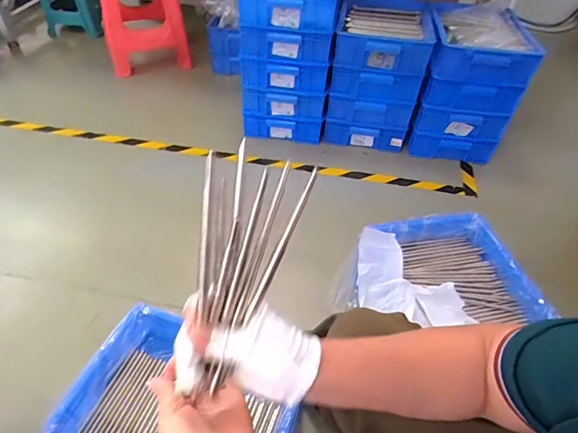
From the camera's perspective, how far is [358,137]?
143.7cm

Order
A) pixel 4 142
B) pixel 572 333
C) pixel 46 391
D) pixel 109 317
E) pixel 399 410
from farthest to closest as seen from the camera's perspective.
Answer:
pixel 4 142 > pixel 109 317 > pixel 46 391 > pixel 399 410 > pixel 572 333

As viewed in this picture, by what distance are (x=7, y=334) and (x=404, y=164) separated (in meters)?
1.284

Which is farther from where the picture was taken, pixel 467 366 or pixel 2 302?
pixel 2 302

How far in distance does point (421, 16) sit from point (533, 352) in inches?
50.87

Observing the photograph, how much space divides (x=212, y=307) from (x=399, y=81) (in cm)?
114.3

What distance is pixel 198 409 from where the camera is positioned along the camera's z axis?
37.4 cm

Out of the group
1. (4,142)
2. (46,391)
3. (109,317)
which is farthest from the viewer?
(4,142)

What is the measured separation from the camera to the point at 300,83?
1298 millimetres

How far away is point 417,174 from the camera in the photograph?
1458 mm

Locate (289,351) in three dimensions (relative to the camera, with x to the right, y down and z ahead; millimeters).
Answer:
(0, 117, 348)

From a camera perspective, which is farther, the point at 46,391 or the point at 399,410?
the point at 46,391

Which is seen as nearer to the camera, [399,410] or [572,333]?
[572,333]

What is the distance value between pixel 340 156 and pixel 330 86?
0.251 m

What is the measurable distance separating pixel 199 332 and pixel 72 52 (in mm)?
2159

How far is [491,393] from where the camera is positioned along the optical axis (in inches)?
15.41

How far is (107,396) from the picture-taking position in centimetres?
82.1

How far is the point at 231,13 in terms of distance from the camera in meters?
1.596

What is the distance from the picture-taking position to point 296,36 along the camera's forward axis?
1.172 m

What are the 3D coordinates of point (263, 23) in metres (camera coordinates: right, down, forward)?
(-0.071, -0.552, 1.144)

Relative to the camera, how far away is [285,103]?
136.1 cm

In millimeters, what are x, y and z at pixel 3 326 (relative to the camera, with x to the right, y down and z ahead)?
(-672, 260, 943)

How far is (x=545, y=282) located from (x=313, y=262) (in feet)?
2.888
